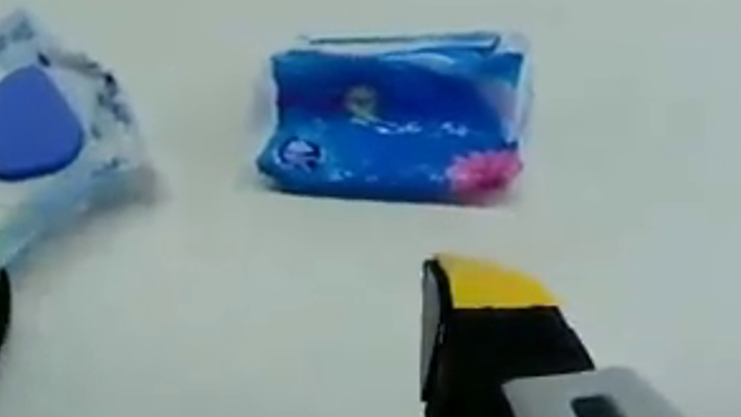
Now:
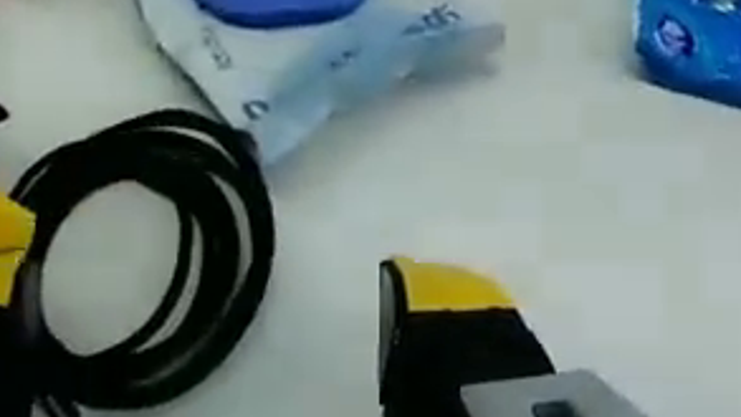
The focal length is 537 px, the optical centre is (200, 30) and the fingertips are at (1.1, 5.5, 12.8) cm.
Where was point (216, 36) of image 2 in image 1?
out of view
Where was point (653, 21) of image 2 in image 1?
[278, 144]
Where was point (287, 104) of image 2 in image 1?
[14, 230]
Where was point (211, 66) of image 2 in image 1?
out of view
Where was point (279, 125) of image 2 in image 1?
[1, 243]
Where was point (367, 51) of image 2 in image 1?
[65, 193]
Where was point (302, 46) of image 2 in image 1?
[31, 191]
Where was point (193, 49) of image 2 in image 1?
out of view
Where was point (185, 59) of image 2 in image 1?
out of view
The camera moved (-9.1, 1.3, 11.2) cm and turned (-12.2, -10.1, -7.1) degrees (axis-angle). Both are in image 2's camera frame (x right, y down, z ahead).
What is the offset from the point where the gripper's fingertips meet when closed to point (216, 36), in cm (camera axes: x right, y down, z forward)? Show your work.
Same point in image 1: out of view, so can't triangulate
Depth: about 22.6 cm
Right of the camera = (x - centre x) * depth / focal length = (216 - 200) * 22.6 / 537 = 0.7 cm
Down from the camera = (y - centre y) * depth / focal length = (36 - 30) * 22.6 / 537 = 0.3 cm
Offset = (right, down, depth) - fingertips = (0.7, 0.3, 22.6) - (1.1, 5.5, 12.8) = (-0.4, -5.2, 9.8) cm
Between the fingers? no
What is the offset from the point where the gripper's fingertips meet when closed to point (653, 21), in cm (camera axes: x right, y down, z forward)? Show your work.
Same point in image 1: (278, 144)
Lens distortion: too large to triangulate
Depth: about 15.1 cm
Right of the camera: about 17.4 cm
Down from the camera: about -0.3 cm
Offset = (right, down, depth) - fingertips = (17.4, -0.3, 15.1) - (1.1, 5.5, 12.8) = (16.3, -5.8, 2.3) cm
Between the fingers? no
